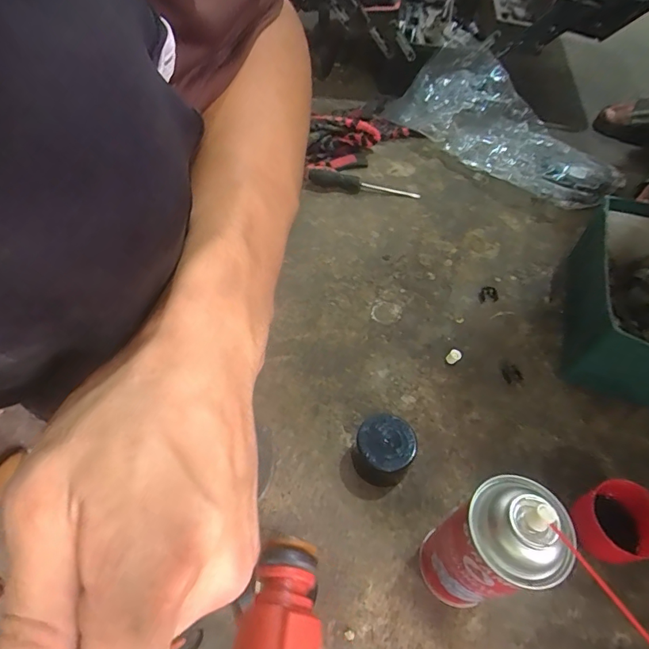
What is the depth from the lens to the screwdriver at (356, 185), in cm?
73.4
